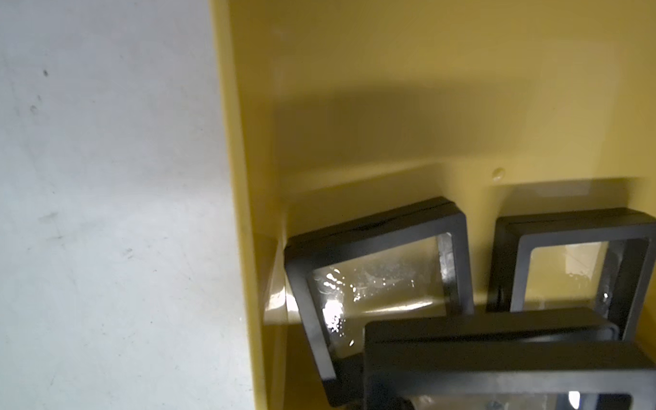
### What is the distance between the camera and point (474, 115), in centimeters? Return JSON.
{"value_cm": 11.8}

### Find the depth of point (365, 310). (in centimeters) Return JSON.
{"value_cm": 13.0}

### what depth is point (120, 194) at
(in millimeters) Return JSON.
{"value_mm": 126}

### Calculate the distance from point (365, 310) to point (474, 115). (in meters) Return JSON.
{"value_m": 0.083}

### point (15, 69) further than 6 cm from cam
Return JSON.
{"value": true}

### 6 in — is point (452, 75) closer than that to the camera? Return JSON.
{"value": true}

